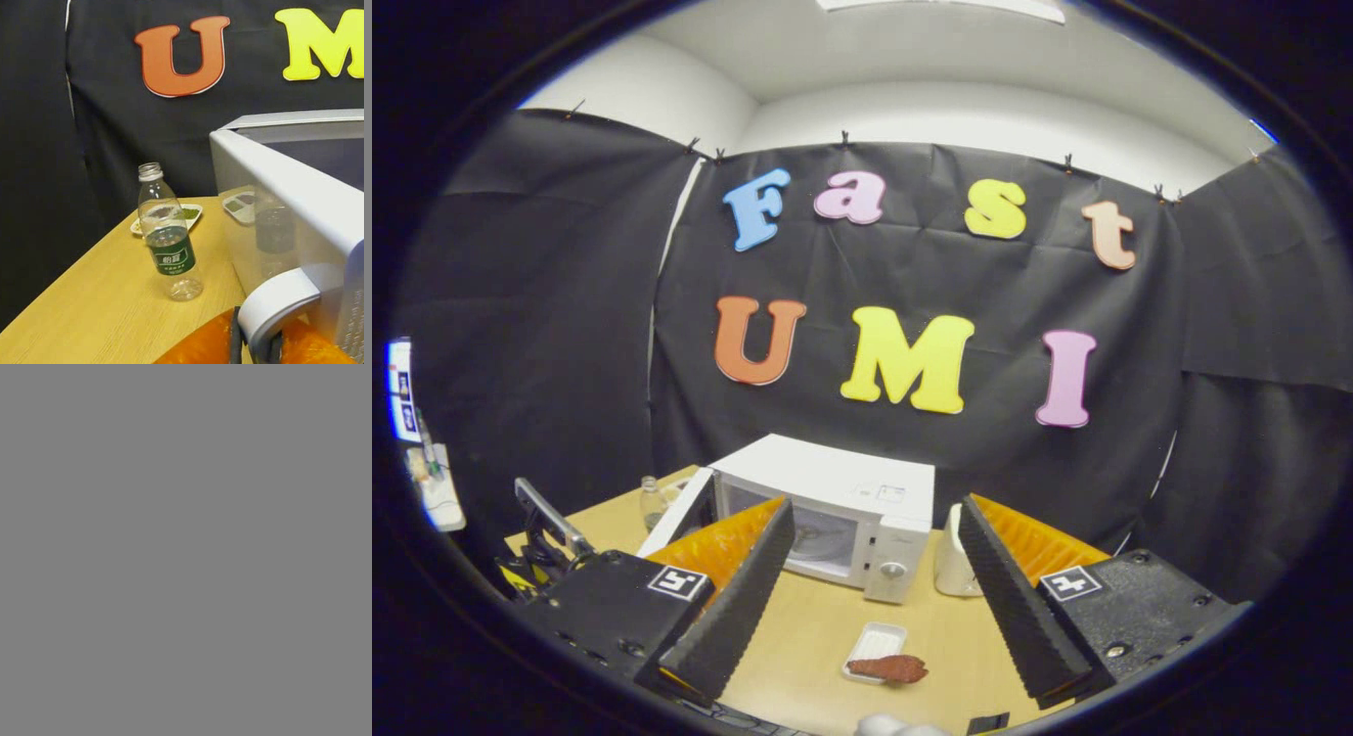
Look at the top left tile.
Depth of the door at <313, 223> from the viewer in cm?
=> 9.6 centimetres.
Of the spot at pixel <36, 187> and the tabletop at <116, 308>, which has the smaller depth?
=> The tabletop at <116, 308>.
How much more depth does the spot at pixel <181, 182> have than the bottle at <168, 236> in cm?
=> 52.1 centimetres.
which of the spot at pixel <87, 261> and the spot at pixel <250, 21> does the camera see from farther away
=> The spot at pixel <250, 21>.
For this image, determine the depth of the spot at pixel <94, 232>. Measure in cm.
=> 92.3 centimetres.
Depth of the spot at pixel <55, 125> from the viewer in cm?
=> 80.4 centimetres.
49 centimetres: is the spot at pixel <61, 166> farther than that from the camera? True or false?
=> True.
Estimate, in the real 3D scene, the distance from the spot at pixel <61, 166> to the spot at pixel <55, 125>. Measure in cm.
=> 14.6 centimetres.
